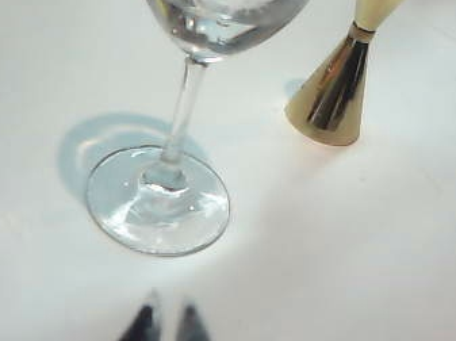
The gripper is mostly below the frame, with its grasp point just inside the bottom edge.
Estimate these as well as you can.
Measured from the fingertips, the jigger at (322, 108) is thirty centimetres away.
